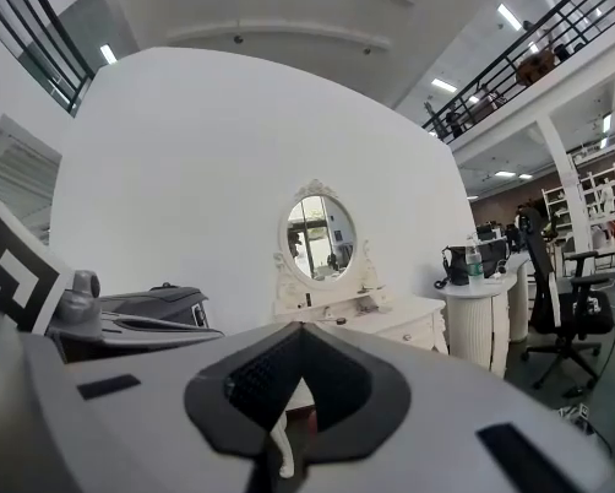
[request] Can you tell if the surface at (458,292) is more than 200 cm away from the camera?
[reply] No.
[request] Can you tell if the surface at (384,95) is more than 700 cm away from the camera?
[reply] No.
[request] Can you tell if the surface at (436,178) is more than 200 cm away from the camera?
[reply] No.
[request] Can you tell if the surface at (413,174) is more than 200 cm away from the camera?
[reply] No.
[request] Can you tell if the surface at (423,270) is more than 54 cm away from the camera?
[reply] Yes.
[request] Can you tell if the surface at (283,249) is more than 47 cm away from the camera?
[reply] Yes.
